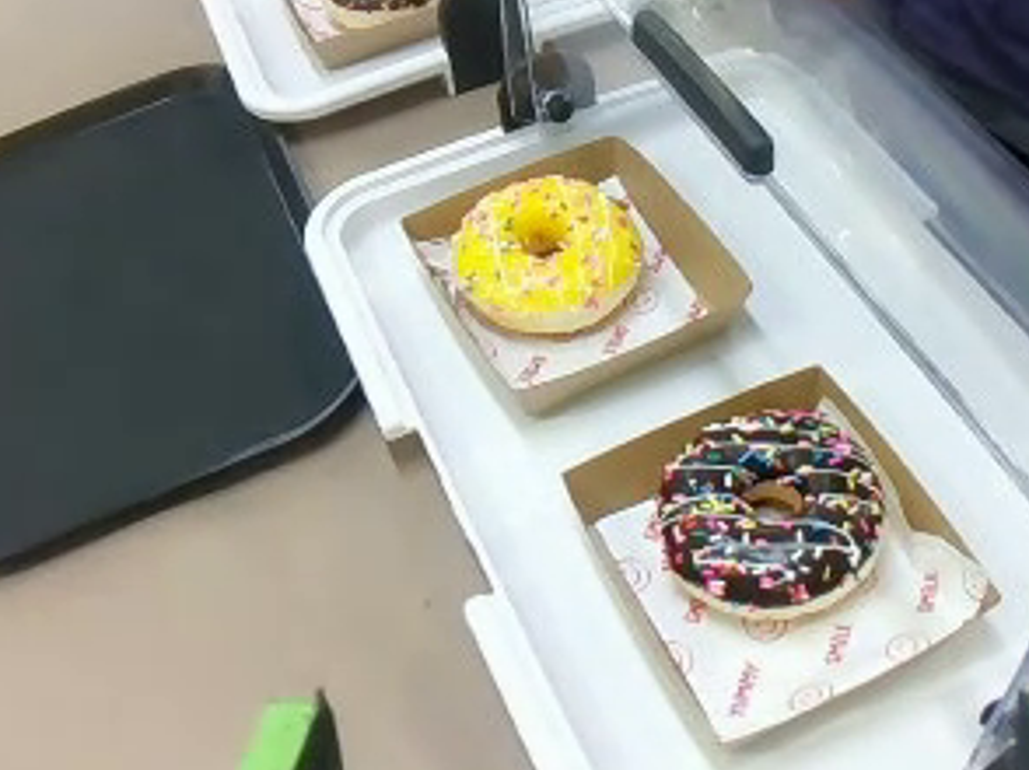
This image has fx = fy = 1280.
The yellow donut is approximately 9.1 cm in width.
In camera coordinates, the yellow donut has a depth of 64.2 cm.
